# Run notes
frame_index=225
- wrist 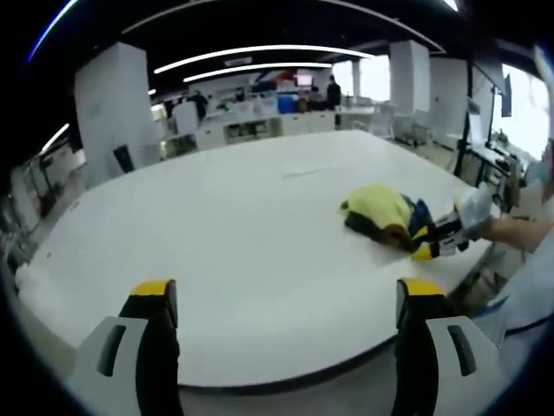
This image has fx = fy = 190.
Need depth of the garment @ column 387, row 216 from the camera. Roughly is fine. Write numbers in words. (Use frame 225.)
Three hundred thirty-five millimetres
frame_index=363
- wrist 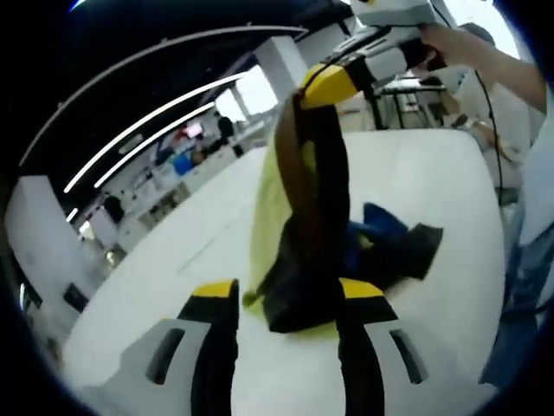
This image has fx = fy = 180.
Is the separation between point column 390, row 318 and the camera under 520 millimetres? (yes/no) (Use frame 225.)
Yes
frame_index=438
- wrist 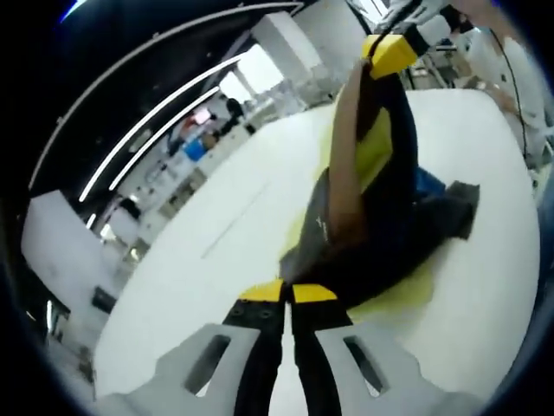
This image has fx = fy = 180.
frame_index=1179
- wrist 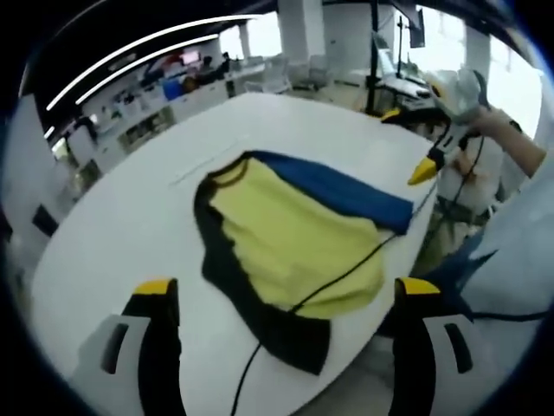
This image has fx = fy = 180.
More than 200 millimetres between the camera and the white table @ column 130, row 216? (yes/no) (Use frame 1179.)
Yes
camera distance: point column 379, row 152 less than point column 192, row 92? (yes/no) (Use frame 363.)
Yes
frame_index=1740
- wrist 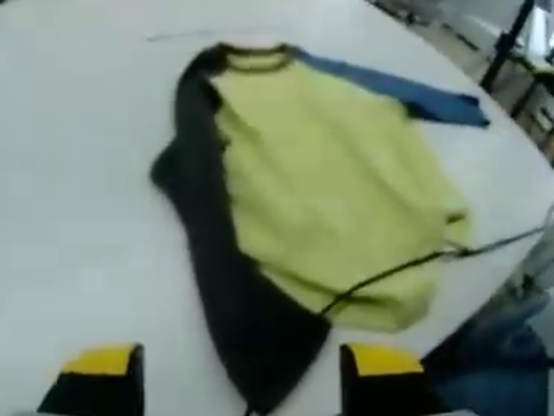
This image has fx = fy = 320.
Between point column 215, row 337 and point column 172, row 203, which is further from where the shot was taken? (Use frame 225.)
Point column 172, row 203
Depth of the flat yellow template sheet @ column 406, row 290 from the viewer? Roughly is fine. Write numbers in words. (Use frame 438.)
One hundred forty millimetres
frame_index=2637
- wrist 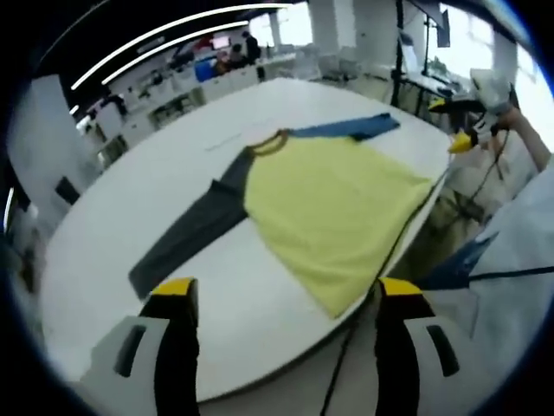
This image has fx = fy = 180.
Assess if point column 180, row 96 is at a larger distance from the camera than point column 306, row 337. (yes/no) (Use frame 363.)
Yes
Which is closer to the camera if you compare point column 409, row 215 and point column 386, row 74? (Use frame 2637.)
Point column 409, row 215
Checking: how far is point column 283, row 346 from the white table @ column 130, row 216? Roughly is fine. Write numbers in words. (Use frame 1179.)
Five hundred fourteen millimetres
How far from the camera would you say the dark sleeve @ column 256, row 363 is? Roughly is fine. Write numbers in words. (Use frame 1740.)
One hundred ninety-seven millimetres
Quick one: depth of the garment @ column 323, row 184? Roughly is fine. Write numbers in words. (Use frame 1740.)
Three hundred twenty-one millimetres
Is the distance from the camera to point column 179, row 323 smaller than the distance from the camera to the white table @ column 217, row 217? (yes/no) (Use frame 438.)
Yes
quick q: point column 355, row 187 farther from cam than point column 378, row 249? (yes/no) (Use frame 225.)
Yes
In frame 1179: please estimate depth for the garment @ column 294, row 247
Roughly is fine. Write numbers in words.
Two hundred ninety-two millimetres
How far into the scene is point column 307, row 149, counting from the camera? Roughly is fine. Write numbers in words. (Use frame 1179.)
Five hundred four millimetres
